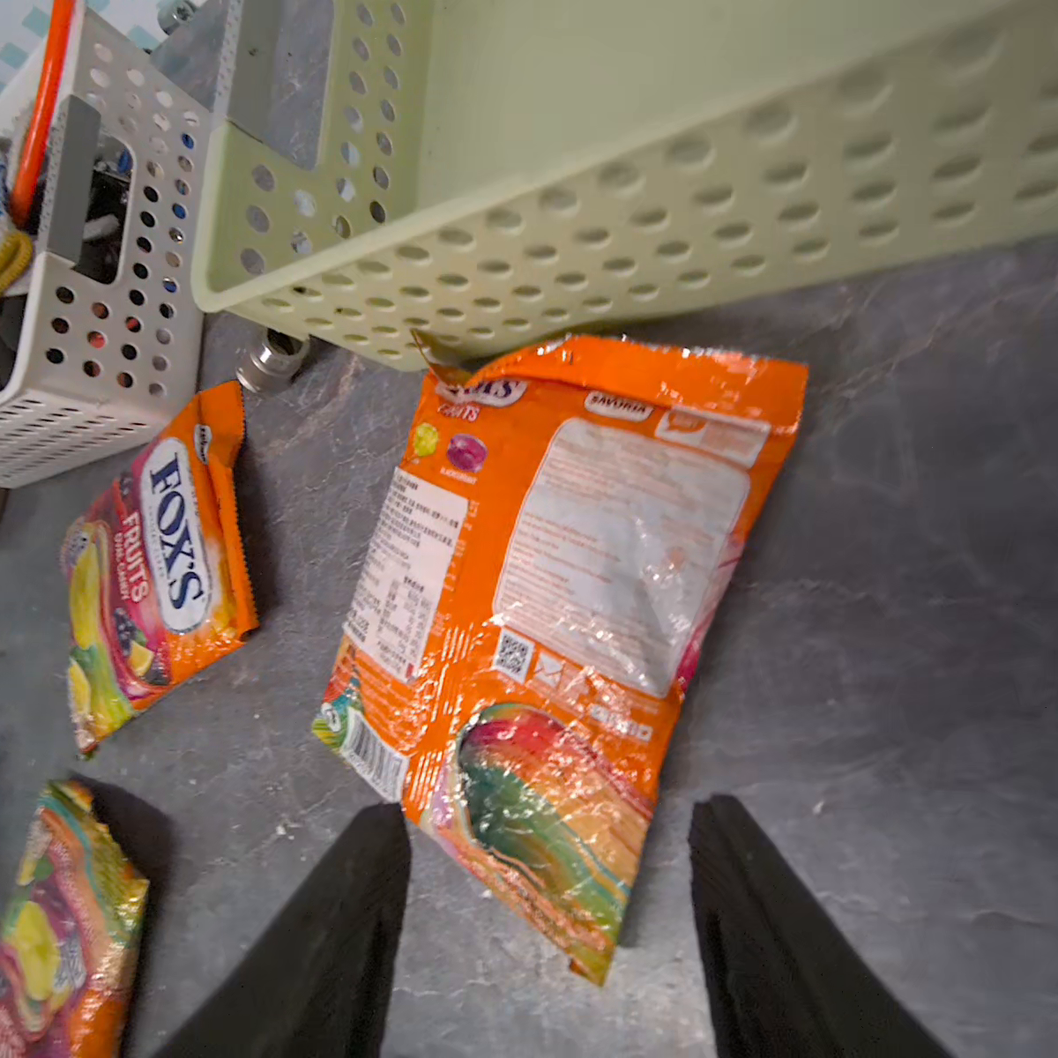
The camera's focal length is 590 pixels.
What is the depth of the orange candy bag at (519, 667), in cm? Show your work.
Real size: about 15.8 cm
Edge pixels: (453, 857), (634, 343)
Size in pixels = sqrt((634 - 453)^2 + (857 - 343)^2) = 545 px
Distance = focal length * real size / size in pixels = 590 * 15.8 / 545 = 17.1 cm
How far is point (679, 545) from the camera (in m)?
0.164
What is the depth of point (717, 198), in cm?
13.7
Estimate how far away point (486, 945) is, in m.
0.197
